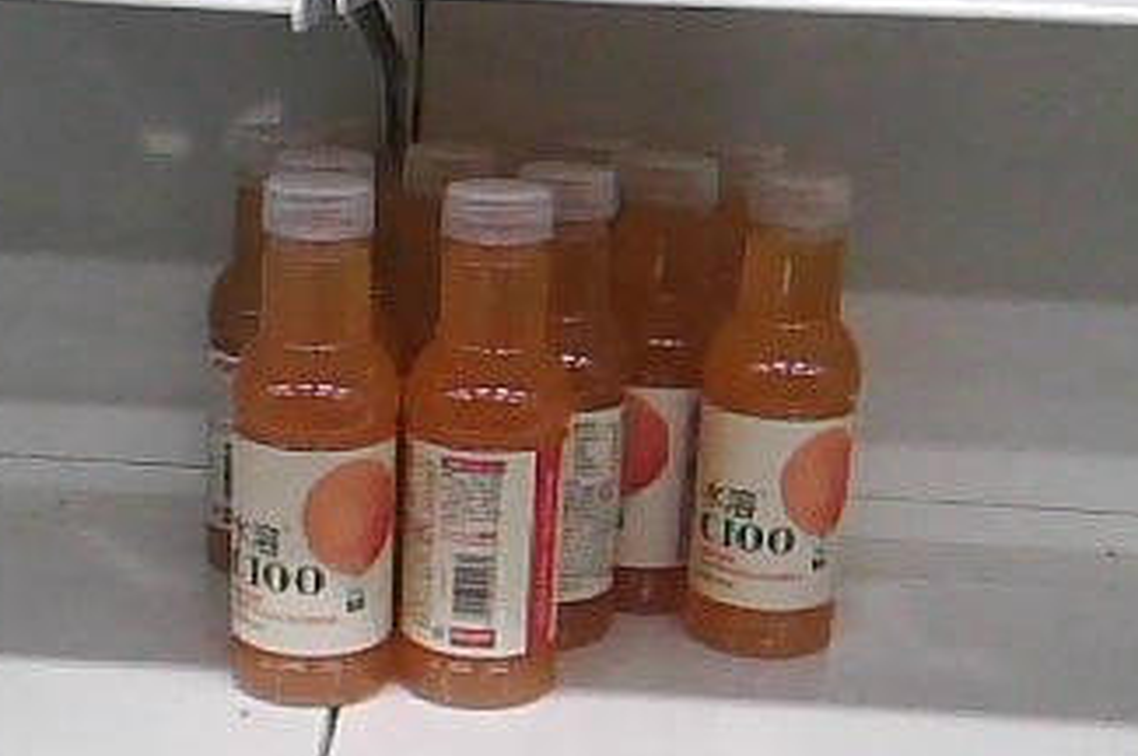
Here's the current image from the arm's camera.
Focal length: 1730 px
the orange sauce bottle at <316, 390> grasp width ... 5.9 centimeters
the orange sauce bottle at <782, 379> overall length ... 19.8 centimeters
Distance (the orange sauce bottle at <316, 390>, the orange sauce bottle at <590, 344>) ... 11.6 centimeters
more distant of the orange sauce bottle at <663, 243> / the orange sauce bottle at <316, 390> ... the orange sauce bottle at <663, 243>
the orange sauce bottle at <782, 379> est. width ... 5.8 centimeters
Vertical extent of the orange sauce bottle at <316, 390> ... 19.1 centimeters
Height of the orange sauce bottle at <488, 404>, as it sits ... 19.0 centimeters
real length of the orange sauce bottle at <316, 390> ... 19.9 centimeters
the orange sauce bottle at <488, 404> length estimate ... 19.8 centimeters
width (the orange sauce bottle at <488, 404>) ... 5.7 centimeters
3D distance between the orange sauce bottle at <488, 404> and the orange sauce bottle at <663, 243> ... 14.2 centimeters
